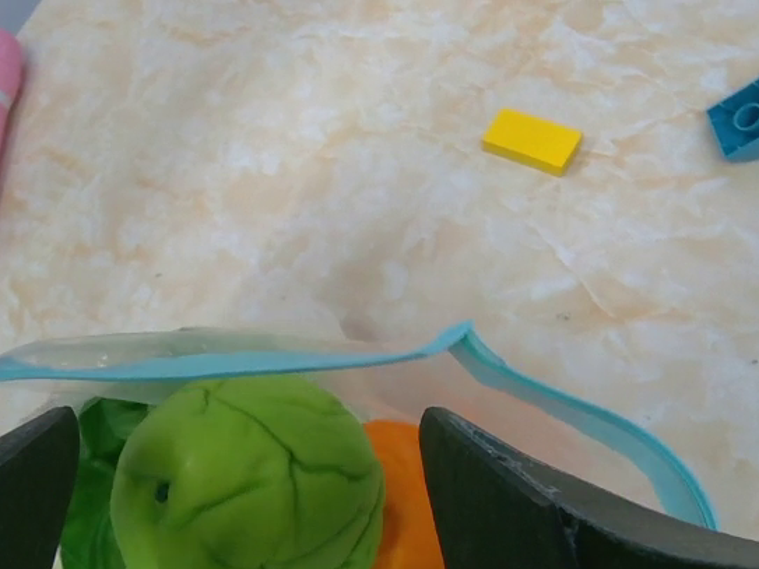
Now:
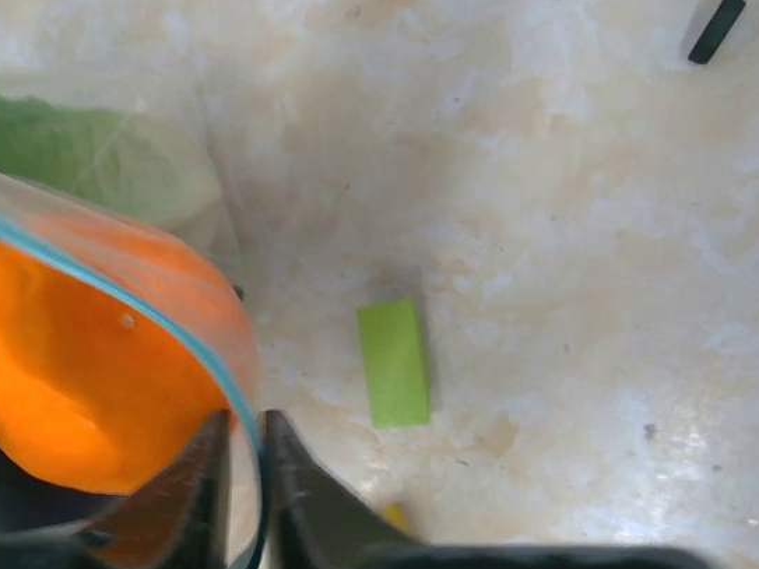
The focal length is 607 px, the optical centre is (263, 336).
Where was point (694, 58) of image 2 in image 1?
out of view
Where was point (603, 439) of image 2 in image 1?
out of view
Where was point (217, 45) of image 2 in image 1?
[430, 301]
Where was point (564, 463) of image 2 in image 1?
out of view
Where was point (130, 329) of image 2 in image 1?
out of view
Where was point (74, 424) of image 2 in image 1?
out of view
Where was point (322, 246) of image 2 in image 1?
hidden
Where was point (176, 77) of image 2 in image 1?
[386, 315]
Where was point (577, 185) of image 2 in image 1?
[755, 527]
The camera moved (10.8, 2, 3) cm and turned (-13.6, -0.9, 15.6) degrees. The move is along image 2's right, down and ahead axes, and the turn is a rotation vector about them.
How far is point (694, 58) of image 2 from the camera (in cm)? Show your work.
Same point in image 1: out of view, so can't triangulate
Depth by eye: about 22.5 cm
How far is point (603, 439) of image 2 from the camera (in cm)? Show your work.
Same point in image 1: out of view, so can't triangulate
Depth by eye: about 24.6 cm
